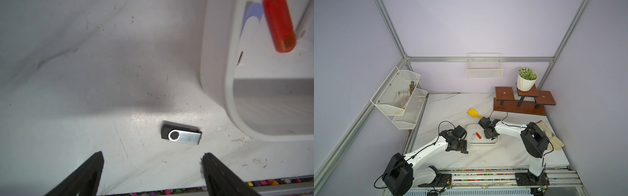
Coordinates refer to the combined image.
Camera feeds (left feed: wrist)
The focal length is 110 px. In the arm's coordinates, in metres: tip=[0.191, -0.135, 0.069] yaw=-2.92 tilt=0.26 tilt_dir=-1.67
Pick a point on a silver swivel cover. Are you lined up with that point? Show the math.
Silver swivel cover: at (181, 136)
Spot straight below the gripper: (152, 126)
Offset right in the image: about 0.039 m
Offset up in the image: about -0.009 m
Image right, in the arm's axes = (cos(yaw), sin(yaw)) = (cos(-2.92), sin(-2.92)) = (-0.976, -0.220)
Image up, in the arm's axes = (-sin(yaw), cos(yaw)) = (0.220, -0.976)
Move = offset right * image right + offset up * image up = 0.039 * (-0.976, -0.220) + (-0.009) * (0.220, -0.976) = (-0.040, 0.000) m
New position = tip + move = (0.191, -0.135) + (-0.040, 0.000) = (0.151, -0.135) m
Distance to move = sqrt((-0.040)^2 + 0.000^2) = 0.040 m
Lined up (within 0.02 m)? 0.040 >= 0.02, so no
